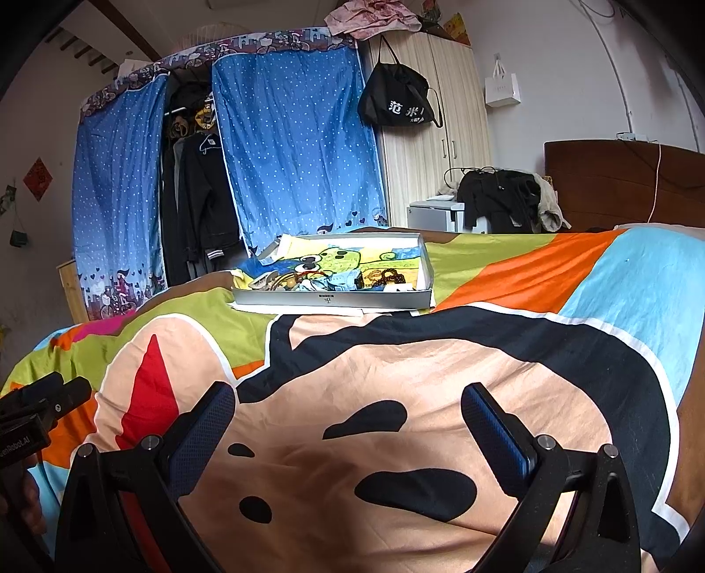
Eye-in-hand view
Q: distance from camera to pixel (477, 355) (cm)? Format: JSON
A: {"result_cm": 30.5}
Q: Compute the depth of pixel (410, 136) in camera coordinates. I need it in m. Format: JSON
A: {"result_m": 1.107}
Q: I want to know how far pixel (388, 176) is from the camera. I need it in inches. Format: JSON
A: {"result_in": 46.2}
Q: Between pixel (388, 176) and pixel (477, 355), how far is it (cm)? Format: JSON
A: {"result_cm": 110.4}
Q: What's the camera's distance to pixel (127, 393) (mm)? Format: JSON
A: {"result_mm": 304}
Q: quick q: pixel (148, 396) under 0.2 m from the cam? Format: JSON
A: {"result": false}
